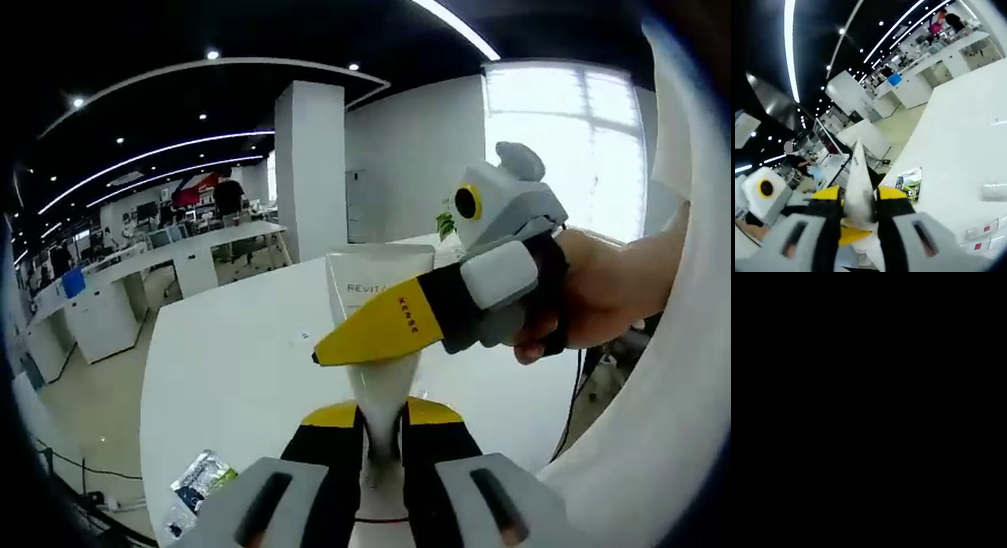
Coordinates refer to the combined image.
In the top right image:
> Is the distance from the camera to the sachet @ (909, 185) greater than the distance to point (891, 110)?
nope
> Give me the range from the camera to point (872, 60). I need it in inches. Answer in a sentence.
Point (872, 60) sits 191.0 inches from the camera.
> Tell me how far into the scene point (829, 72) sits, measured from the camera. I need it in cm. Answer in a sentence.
In camera coordinates, point (829, 72) has a depth of 371.8 centimetres.
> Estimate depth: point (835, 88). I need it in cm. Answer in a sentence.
Looking through the camera, point (835, 88) is about 421.0 centimetres away.
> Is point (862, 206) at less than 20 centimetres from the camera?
yep
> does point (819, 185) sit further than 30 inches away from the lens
nope
